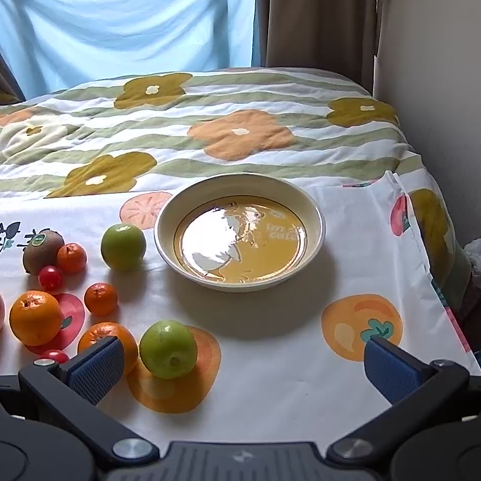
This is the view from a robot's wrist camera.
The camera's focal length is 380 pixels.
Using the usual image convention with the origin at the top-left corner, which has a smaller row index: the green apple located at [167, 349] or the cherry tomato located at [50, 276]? the cherry tomato
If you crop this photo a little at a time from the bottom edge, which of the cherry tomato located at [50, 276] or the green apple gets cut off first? the green apple
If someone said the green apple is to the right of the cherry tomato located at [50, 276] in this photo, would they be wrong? no
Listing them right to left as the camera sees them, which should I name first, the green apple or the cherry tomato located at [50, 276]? the green apple
